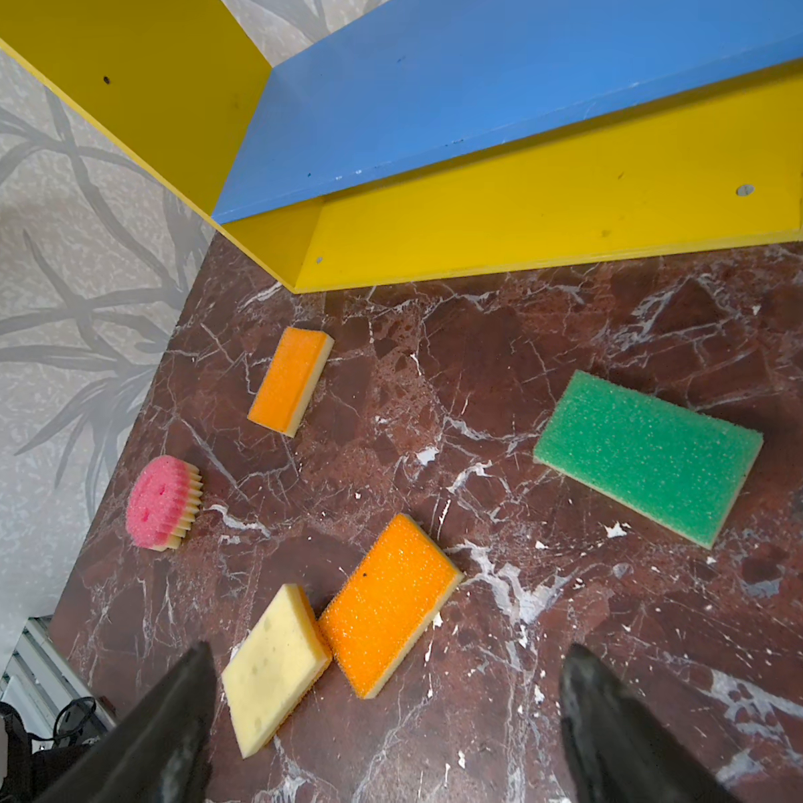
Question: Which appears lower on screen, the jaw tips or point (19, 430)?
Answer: The jaw tips.

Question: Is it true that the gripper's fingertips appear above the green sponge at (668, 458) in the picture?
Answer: No.

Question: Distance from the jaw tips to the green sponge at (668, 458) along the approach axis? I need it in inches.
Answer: 6.9 inches.

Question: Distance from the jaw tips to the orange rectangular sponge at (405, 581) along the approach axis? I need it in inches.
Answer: 7.6 inches.

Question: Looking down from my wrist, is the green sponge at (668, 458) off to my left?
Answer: No.

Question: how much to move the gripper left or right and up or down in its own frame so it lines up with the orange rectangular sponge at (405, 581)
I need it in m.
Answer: Right by 0.015 meters / down by 0.183 meters.

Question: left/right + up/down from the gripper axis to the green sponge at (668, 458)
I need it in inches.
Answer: Right by 6.9 inches / down by 2.6 inches.

